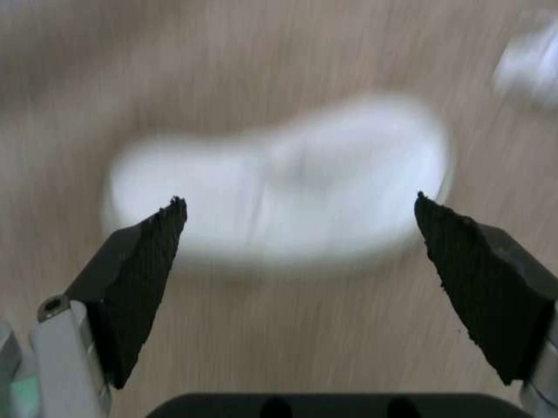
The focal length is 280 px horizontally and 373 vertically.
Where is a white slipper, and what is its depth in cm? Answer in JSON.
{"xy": [317, 189], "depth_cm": 24.5}
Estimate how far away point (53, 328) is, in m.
0.067
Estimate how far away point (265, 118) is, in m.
0.321
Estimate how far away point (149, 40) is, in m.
0.392
